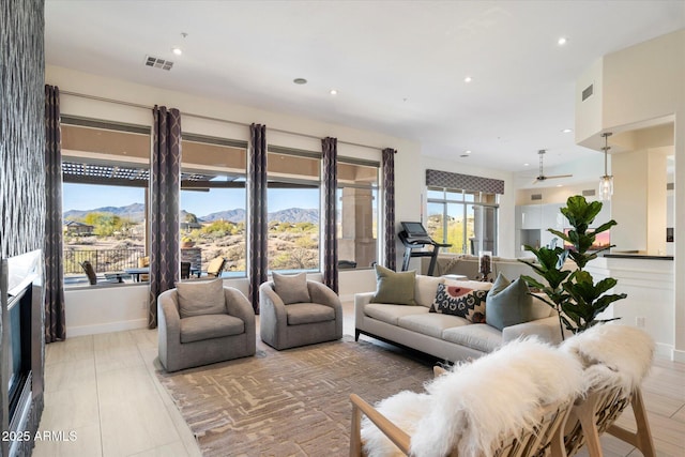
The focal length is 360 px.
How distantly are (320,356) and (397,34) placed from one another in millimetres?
3474

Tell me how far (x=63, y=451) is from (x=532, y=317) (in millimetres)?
3537

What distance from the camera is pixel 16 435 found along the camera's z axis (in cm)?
166

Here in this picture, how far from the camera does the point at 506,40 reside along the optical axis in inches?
149

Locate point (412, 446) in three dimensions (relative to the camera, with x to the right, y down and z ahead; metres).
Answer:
(0.24, 0.75, 1.24)

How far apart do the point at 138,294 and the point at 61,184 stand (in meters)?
1.69

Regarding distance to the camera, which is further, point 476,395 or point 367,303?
point 367,303

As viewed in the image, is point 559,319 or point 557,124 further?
point 557,124

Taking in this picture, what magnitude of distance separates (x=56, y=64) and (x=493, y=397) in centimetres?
572

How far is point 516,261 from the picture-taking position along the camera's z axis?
6434 millimetres

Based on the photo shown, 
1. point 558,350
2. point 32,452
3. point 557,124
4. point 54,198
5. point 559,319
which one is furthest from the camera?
point 557,124

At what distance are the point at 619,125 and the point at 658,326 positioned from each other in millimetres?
2283

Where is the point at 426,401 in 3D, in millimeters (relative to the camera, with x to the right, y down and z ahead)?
(404, 833, 1737)

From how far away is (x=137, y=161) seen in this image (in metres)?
5.11

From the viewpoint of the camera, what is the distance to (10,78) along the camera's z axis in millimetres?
1641

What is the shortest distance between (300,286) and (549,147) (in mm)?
7199

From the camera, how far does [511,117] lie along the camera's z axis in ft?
20.9

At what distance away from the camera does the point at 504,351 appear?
137cm

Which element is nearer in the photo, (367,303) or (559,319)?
(559,319)

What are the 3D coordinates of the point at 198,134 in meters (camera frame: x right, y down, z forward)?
(-2.19, -1.43, 5.50)

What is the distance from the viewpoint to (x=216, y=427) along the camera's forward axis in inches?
97.7

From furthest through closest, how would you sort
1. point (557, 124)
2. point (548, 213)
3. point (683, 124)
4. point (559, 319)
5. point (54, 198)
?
point (548, 213) > point (557, 124) > point (54, 198) > point (683, 124) > point (559, 319)

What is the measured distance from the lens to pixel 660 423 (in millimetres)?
2576
